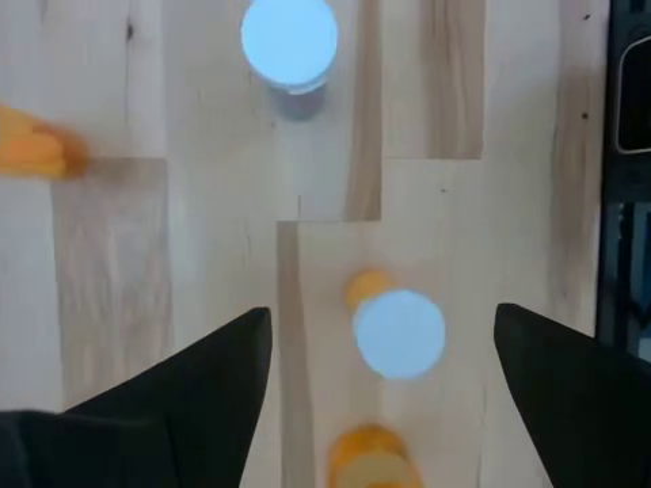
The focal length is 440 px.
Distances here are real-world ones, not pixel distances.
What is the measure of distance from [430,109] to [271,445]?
0.521ft

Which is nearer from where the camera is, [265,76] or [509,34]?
[265,76]

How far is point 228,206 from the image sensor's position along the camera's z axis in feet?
0.59

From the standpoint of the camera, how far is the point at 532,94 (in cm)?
18.3

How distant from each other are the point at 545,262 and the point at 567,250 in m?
0.01

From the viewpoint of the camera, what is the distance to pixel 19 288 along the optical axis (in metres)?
0.18

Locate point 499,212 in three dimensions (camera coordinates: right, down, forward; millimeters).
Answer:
(75, -14, 186)

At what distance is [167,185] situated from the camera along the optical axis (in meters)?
0.18

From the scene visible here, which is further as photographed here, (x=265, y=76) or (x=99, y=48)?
(x=99, y=48)

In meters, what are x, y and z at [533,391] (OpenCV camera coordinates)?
(0.041, 0.029, 0.085)

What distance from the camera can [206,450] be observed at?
0.07 m

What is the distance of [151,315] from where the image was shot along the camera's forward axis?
0.18 metres

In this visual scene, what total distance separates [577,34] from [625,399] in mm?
176

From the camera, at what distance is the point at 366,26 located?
0.18m

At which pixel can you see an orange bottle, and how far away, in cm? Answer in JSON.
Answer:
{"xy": [399, 332], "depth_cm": 12.3}

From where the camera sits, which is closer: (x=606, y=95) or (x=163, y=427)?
(x=163, y=427)

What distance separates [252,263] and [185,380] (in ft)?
0.38

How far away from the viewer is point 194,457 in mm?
66
